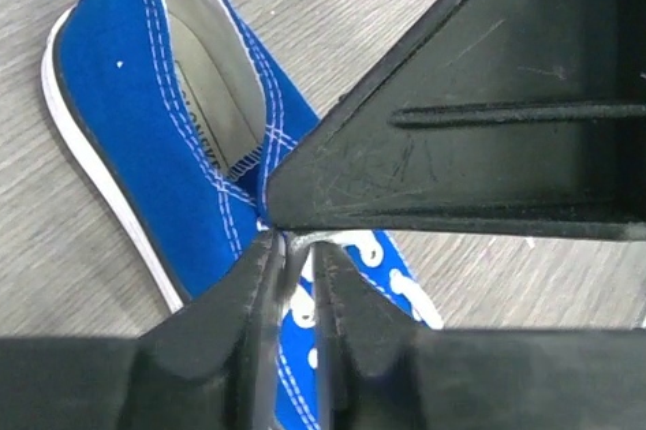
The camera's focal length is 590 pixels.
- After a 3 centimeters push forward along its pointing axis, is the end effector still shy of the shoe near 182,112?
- Yes
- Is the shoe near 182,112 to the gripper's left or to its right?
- For the shoe near 182,112, it's left.
